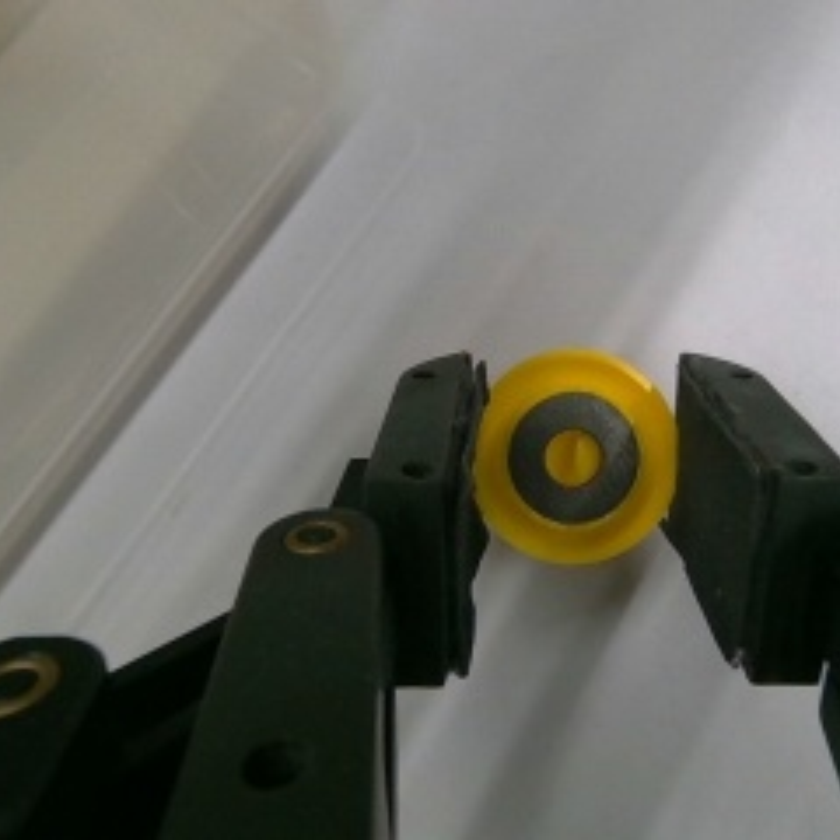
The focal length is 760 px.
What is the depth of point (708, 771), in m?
0.115
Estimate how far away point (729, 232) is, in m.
0.135
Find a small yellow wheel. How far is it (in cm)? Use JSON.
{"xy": [572, 460], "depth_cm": 9.5}
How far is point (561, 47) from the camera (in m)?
0.144
